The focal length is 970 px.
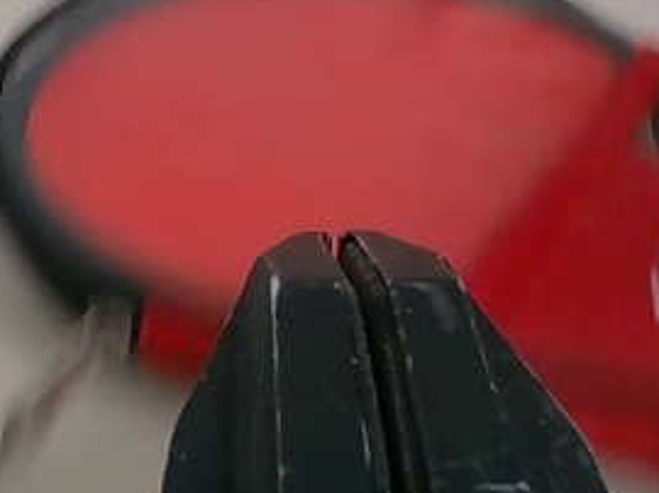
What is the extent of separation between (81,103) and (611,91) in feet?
0.49

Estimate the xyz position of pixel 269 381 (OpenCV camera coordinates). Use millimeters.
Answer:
(-4, 10, 69)

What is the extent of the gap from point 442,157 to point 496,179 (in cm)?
1.6

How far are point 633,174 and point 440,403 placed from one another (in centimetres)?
19.0

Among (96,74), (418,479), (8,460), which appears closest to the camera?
(418,479)

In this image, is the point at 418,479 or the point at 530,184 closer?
the point at 418,479

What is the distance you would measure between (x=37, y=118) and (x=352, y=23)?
4.18 inches

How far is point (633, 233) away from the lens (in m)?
0.23

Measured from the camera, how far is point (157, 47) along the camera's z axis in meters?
0.29

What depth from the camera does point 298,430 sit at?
0.07m

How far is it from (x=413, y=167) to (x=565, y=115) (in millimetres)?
49

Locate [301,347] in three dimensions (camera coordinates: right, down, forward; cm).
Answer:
(-0.2, 0.7, 7.2)

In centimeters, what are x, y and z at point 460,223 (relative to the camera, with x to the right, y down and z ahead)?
(3.1, -0.6, 23.7)

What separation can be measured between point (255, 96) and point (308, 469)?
0.728 feet

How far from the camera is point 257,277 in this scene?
0.269ft

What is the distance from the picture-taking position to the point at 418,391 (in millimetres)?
69

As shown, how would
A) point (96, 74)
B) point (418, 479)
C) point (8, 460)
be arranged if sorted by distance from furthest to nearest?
1. point (96, 74)
2. point (8, 460)
3. point (418, 479)

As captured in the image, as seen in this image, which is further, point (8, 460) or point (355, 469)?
point (8, 460)

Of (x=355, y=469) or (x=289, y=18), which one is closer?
(x=355, y=469)

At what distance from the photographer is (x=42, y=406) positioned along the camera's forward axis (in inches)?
7.80

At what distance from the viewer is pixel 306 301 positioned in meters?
0.08

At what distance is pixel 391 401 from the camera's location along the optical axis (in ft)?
0.23

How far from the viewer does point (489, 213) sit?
241 mm
